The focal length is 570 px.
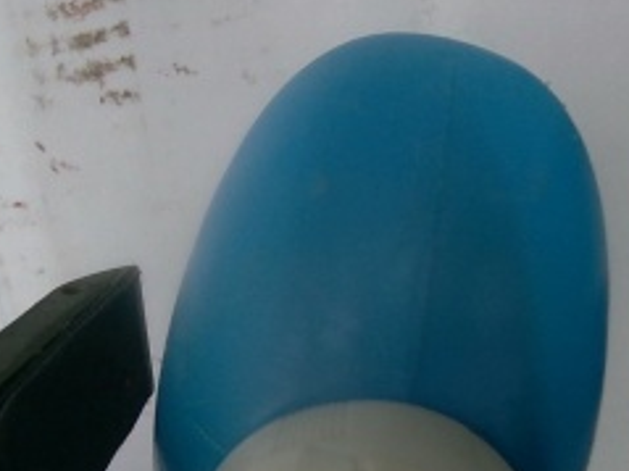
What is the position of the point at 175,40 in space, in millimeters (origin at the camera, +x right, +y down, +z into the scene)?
(-54, -76, 229)

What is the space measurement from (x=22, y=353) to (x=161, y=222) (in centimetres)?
17.4

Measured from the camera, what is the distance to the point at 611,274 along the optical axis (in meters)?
0.235

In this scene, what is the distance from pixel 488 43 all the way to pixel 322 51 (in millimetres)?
65

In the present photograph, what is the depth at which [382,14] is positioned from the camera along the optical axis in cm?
22.1

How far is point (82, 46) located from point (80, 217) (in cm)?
6.8

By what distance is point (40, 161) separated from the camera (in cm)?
24.0

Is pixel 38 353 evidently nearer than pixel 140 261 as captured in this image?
Yes

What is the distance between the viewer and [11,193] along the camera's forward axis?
9.57 inches

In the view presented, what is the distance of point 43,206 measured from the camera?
244 mm

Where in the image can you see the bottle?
[396,240]

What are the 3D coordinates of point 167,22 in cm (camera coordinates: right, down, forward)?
(-5.7, -8.2, 22.7)

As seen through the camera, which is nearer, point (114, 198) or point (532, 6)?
point (532, 6)

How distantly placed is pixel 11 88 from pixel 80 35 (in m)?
0.035

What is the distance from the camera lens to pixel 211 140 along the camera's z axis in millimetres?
235

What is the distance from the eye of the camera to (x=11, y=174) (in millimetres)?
242

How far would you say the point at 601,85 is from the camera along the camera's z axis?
220 mm

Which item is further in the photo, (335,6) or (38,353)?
(335,6)
